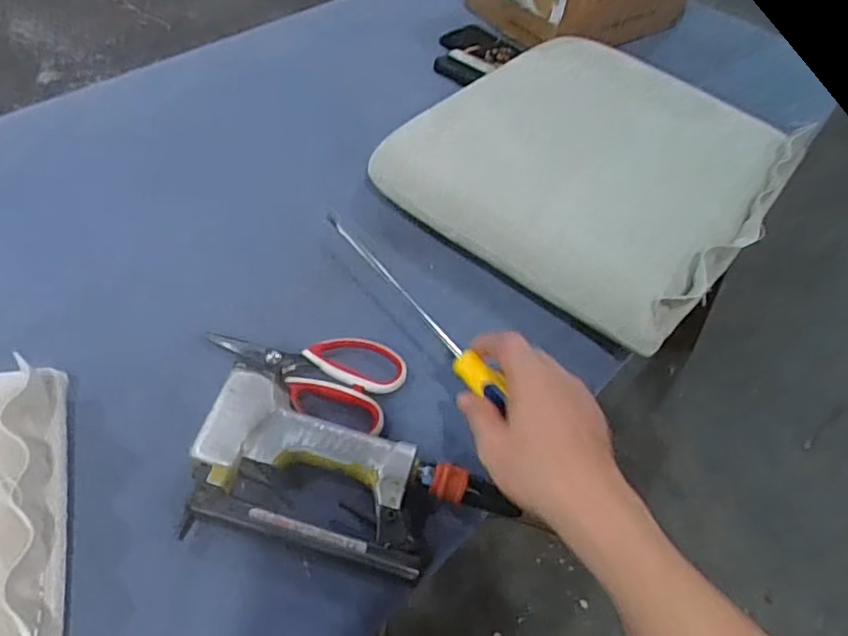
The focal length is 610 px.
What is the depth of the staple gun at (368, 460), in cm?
47.0
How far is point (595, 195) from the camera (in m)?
0.68
